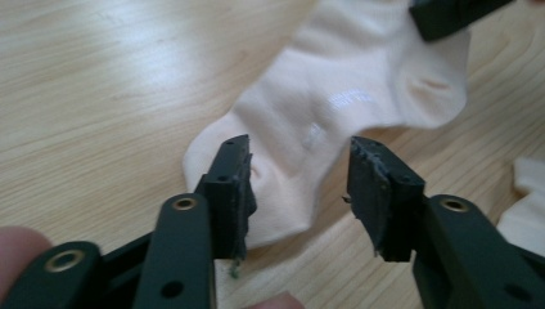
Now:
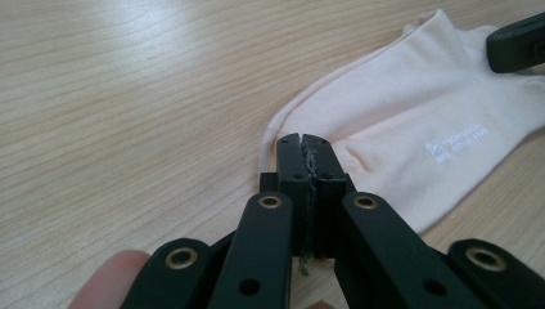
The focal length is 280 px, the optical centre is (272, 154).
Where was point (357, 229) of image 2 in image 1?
on the gripper
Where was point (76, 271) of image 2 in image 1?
out of view
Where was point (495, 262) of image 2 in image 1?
on the gripper
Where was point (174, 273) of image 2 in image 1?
on the gripper
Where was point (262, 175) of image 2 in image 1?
on the gripper
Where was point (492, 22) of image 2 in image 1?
out of view
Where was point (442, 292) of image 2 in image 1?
on the gripper
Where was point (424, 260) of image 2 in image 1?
on the gripper
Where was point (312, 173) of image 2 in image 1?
on the gripper
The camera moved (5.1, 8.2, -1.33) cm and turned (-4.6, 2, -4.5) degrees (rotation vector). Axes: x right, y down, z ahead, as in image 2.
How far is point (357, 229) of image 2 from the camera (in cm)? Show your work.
Match in image 1: it moves with the camera, so can't triangulate
Depth by eye ≈ 6.3 cm
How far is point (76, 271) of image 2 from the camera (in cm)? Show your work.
Match in image 1: out of view, so can't triangulate
Depth by eye ≈ 9.1 cm
